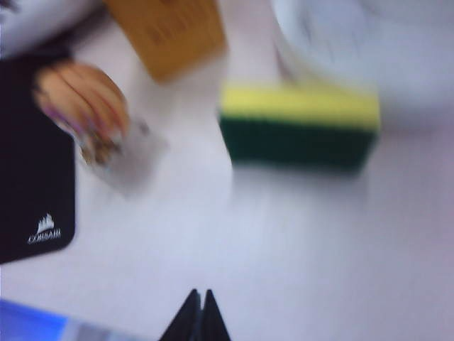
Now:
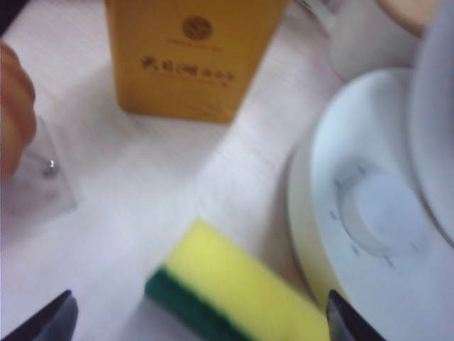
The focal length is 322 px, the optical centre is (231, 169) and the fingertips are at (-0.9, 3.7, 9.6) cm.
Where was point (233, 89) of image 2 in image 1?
[211, 22]
